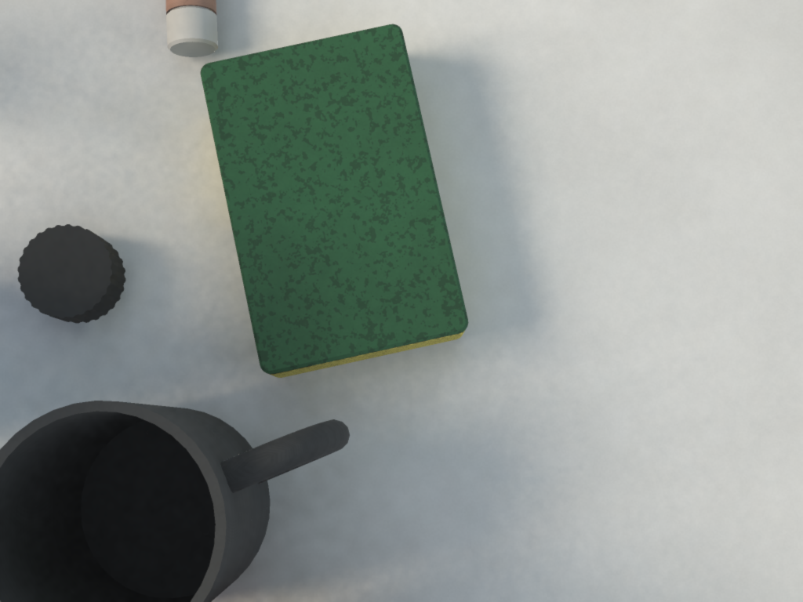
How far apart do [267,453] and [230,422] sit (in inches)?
3.55

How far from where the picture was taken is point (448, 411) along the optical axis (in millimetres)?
408

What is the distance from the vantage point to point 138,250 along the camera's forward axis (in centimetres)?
41.5

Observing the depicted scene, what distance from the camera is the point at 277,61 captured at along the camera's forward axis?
0.39m

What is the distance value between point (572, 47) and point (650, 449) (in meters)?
0.15

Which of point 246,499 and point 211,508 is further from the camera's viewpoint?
point 211,508

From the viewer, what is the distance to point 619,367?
409 millimetres

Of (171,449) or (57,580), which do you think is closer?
(57,580)

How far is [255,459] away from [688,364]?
17.5 cm

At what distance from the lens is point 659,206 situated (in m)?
0.42

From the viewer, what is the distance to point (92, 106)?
422 mm

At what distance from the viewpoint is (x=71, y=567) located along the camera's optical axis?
37.1cm

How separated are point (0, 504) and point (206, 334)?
11.2 centimetres

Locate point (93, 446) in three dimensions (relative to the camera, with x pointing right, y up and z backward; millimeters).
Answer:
(-108, -51, -387)

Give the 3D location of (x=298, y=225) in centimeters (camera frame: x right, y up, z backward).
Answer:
(-3.6, 2.6, -38.3)

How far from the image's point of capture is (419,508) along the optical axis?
0.40 m
